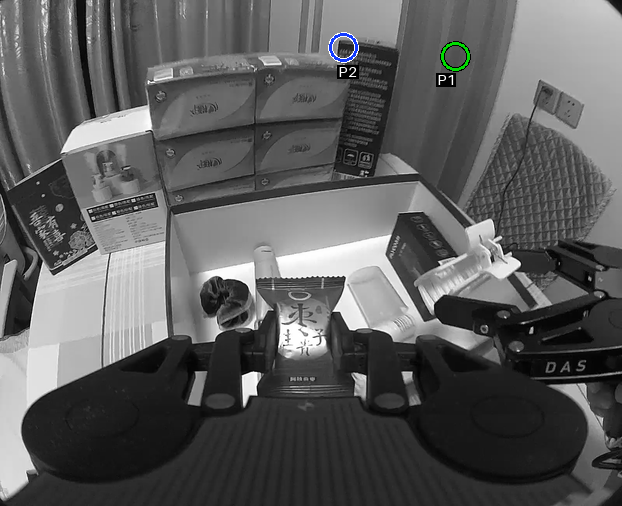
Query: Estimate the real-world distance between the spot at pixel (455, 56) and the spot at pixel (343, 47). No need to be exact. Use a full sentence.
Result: The spot at pixel (343, 47) lies at a distance from the spot at pixel (455, 56) of about 17 inches.
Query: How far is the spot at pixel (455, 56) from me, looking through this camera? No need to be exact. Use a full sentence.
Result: From the lens, the spot at pixel (455, 56) is about 22 inches away.
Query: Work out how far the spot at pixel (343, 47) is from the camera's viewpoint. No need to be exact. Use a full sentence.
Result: Judging by eye, the spot at pixel (343, 47) is 13 inches from the camera.
